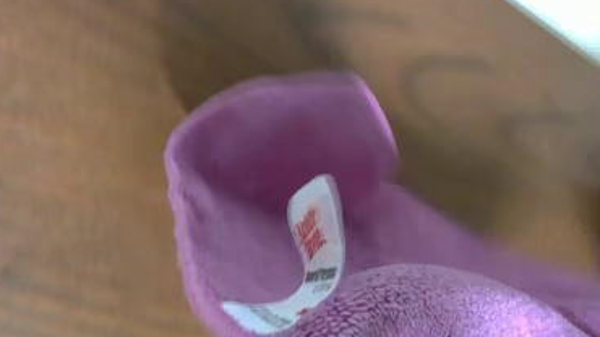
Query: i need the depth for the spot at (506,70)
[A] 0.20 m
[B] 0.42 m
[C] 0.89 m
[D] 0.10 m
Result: B
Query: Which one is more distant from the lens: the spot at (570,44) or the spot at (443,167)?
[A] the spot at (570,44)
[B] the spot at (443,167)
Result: A
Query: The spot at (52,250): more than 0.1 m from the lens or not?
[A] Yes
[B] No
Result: A
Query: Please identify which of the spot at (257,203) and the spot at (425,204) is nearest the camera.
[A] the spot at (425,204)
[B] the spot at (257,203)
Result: B
